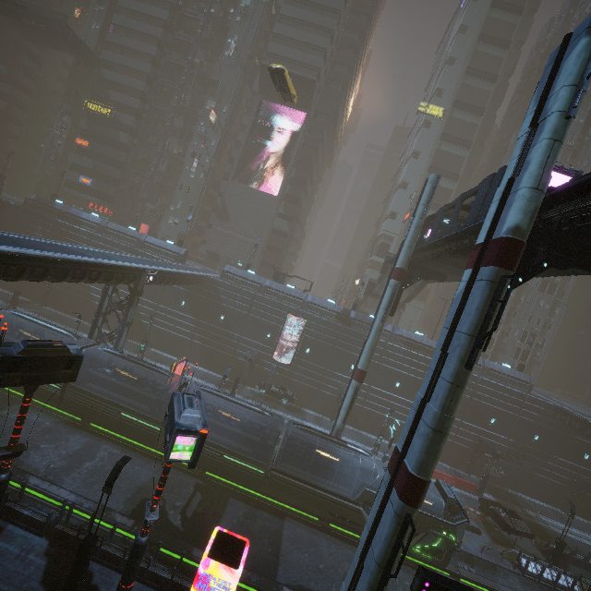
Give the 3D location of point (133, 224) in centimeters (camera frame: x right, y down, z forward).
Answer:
(-2782, -1212, 5072)

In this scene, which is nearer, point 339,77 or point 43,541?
point 43,541

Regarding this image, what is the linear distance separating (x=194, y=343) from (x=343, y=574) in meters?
28.9

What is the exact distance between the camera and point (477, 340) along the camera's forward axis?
1012 centimetres

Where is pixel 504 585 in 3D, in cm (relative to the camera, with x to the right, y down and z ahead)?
(1524, 2116, 2153)

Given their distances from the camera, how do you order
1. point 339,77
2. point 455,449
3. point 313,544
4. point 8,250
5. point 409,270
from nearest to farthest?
point 8,250, point 313,544, point 409,270, point 455,449, point 339,77

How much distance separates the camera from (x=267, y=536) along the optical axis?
63.7ft

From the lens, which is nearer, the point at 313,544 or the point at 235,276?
the point at 313,544

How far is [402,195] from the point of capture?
55.9 meters

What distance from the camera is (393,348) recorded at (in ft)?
123

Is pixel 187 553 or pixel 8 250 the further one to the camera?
pixel 187 553

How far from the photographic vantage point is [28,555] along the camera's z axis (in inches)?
510

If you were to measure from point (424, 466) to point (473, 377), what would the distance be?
31.8 m

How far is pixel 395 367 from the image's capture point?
3753cm

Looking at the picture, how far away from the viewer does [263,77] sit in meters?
47.2

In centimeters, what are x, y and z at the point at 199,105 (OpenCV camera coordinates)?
(-1689, -3321, 5172)

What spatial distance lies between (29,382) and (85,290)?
3531cm

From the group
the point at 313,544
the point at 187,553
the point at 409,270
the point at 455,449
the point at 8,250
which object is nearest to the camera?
the point at 8,250

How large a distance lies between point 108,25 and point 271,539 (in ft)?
257

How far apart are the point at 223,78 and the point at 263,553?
6371cm

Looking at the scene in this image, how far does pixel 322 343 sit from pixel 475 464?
24.3 meters

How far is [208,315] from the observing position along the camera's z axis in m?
39.5

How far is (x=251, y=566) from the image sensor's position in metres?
17.1
